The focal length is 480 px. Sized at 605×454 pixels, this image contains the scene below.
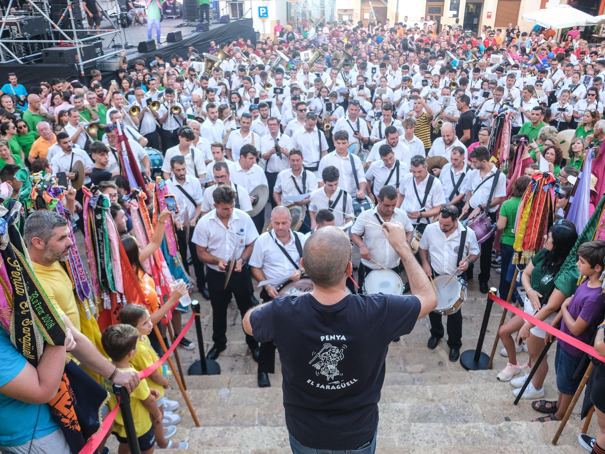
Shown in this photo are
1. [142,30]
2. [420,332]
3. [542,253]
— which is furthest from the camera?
[142,30]

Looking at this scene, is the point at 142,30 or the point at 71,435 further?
the point at 142,30

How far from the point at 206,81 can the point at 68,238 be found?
10.9 m

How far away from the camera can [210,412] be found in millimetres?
4830

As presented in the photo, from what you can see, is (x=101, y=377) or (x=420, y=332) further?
(x=420, y=332)

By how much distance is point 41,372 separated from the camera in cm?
237

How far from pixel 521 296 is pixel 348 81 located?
11.5 meters

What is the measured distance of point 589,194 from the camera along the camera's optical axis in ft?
17.4

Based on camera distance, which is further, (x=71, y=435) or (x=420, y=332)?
(x=420, y=332)

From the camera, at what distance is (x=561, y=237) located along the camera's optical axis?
4.50m

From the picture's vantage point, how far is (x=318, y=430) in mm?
2493

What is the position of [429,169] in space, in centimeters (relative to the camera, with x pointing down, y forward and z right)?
(-98, 817, 219)

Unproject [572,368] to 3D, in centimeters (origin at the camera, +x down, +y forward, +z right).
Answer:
(121, 407, 233)

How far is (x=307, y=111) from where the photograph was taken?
391 inches

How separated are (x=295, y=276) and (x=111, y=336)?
2.06m

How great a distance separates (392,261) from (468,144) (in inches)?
243

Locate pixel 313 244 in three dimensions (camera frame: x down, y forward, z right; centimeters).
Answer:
(9, 235, 5)

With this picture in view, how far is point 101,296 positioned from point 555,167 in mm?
6532

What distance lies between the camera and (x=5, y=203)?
2.69 m

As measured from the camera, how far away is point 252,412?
479 cm

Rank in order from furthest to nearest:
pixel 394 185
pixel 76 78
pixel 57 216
pixel 76 78
pixel 394 185
pixel 57 216

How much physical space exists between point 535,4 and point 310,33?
17.8 m

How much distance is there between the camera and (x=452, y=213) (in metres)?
5.55
